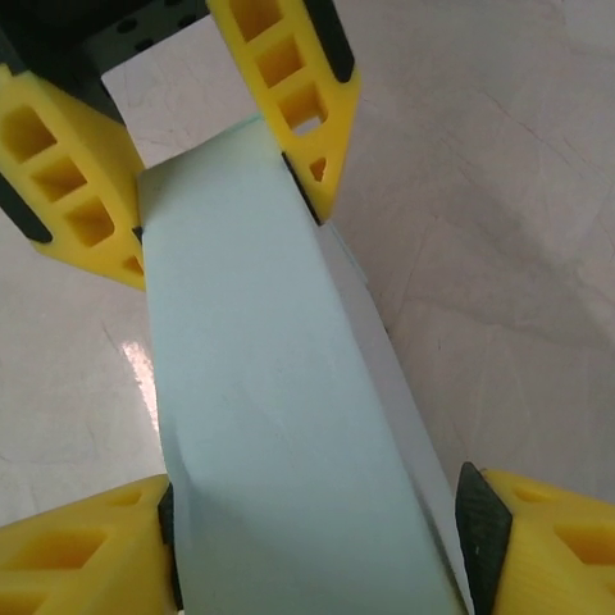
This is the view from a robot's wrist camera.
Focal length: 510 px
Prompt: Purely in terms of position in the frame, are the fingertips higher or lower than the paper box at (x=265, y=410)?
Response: Lower

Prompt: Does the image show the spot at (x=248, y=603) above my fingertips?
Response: No

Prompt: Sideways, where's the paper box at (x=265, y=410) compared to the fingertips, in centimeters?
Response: Left by 1.2 cm

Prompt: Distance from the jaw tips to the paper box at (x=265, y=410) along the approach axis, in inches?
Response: 0.3 in

